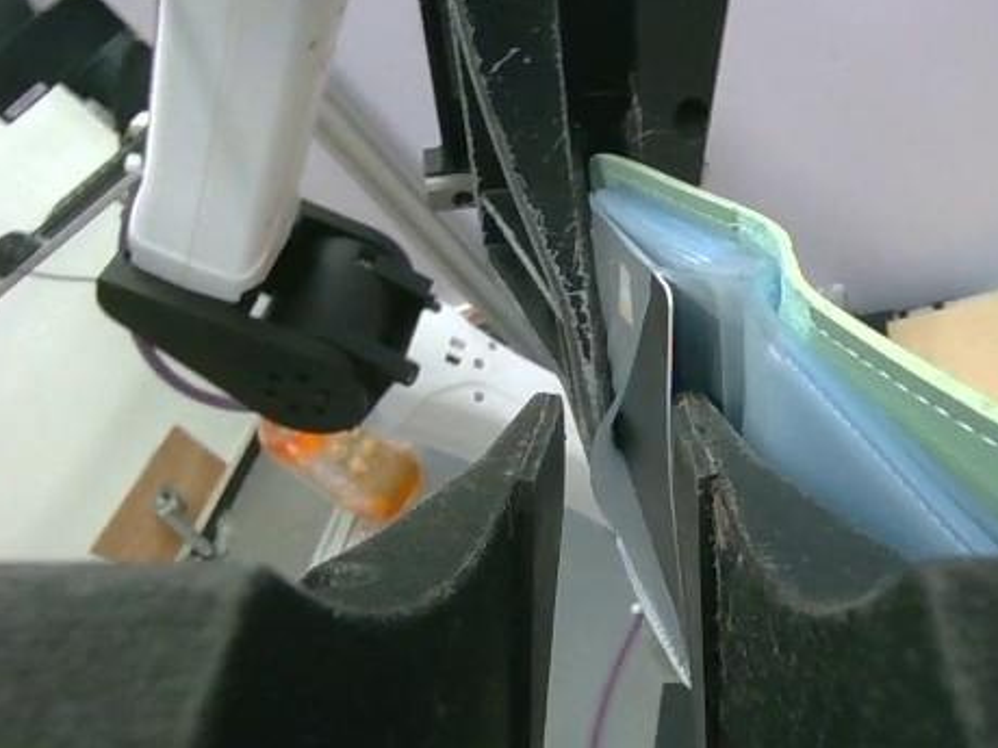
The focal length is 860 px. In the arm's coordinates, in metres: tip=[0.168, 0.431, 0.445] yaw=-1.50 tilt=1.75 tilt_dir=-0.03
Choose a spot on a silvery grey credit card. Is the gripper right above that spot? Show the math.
Silvery grey credit card: pixel (643, 432)
Spot straight below the gripper: below the image
Gap right in the image ≈ -0.006 m
Gap up in the image ≈ 0.012 m
Image right, in the arm's axes = (cos(yaw), sin(yaw)) = (cos(-1.50), sin(-1.50)) = (0.071, -0.997)
Image up, in the arm's axes = (-sin(yaw), cos(yaw)) = (0.997, 0.071)
Move = gap right * image right + gap up * image up = -0.006 * (0.071, -0.997) + 0.012 * (0.997, 0.071) = (0.012, 0.007) m
Goal = tip + move = (0.168, 0.431) + (0.012, 0.007) = (0.180, 0.438) m
Distance to move = sqrt(0.012^2 + 0.007^2) = 0.014 m
Lined up (within 0.02 m)? 0.014 < 0.02, so yes
